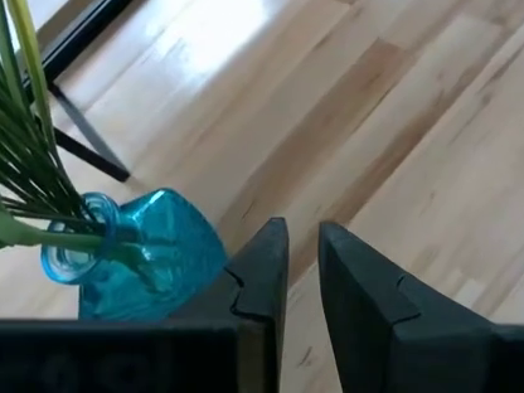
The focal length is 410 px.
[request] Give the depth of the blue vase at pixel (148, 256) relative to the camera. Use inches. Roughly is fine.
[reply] roughly 9 inches
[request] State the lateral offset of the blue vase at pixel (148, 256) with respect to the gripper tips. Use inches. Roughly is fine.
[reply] 3 inches left
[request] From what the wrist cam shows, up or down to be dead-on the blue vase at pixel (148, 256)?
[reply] down
